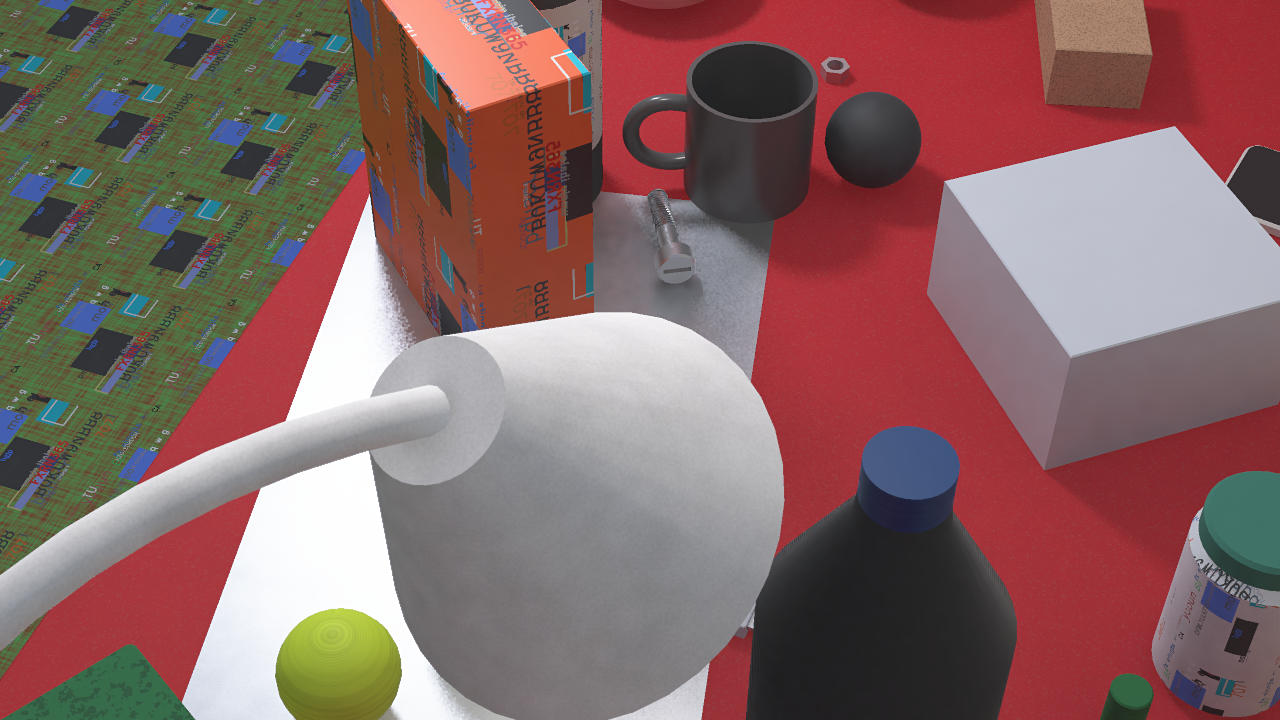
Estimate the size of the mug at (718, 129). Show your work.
Actual size ~ 10.8 cm
Edges: (624, 120), (812, 138)
Apparent size = sqrt((812 - 624)**2 + (138 - 120)**2) = 189 px
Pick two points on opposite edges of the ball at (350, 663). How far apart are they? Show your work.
Actual size ~ 5.5 cm
Edges: (276, 663), (400, 663)
Apparent size = 400 - 276 = 124 px
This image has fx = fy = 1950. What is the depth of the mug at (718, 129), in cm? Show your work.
Distance from the camera = focal length * actual size / apparent size = 1950 * 10.8 / 189 = 111.4 cm
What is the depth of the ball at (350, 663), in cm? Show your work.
Distance from the camera = focal length * actual size / apparent size = 1950 * 5.5 / 124 = 86.5 cm
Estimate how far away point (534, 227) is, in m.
0.962
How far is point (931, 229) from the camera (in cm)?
113.7
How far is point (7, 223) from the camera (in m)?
2.442
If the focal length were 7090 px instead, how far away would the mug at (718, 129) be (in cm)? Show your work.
Distance from the camera = focal length * actual size / apparent size = 7090 * 10.8 / 189 = 405.1 cm
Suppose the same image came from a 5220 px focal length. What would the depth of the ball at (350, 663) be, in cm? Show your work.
Distance from the camera = focal length * actual size / apparent size = 5220 * 5.5 / 124 = 231.5 cm
